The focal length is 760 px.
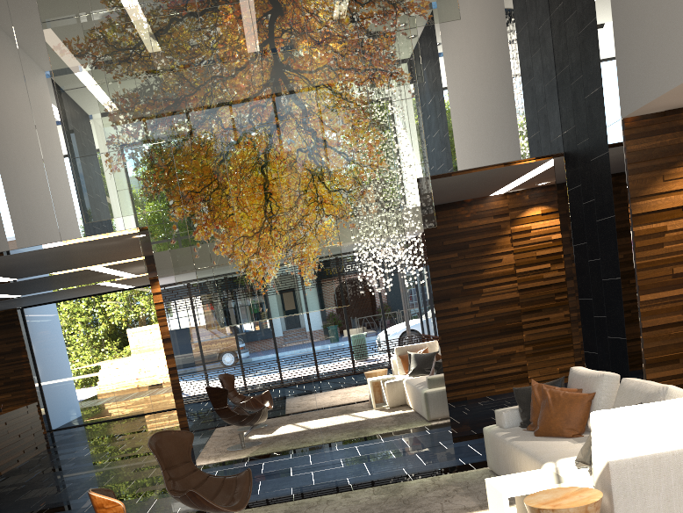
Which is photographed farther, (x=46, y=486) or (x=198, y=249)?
(x=46, y=486)

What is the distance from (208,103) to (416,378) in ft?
11.1

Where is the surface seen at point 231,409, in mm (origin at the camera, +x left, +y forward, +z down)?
(1179, 7975, 1602)

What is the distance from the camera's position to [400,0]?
7.43 metres

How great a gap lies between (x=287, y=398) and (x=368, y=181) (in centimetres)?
239

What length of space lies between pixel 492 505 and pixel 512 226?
23.7 ft

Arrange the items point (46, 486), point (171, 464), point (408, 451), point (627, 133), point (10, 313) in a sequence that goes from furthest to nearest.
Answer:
point (10, 313), point (46, 486), point (408, 451), point (627, 133), point (171, 464)

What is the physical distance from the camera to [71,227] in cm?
800

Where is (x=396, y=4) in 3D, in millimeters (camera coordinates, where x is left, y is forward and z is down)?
(-466, 7421, -2113)

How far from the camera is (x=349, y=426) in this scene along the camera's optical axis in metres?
8.04

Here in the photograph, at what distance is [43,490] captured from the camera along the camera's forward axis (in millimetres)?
9231

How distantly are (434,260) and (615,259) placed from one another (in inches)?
159

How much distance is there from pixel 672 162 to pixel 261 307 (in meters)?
3.77

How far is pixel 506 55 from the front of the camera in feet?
27.6

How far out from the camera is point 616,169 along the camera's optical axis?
7.19 m

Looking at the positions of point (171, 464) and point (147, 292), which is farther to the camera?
point (147, 292)

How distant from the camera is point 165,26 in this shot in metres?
7.27

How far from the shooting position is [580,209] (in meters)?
8.07

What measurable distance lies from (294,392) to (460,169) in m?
2.85

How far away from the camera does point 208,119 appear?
7.24 metres

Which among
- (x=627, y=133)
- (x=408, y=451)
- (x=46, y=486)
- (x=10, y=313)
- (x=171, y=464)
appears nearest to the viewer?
(x=171, y=464)

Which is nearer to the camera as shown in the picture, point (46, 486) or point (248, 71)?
point (248, 71)

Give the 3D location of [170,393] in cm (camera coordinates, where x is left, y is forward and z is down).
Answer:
(386, 1685, 300)
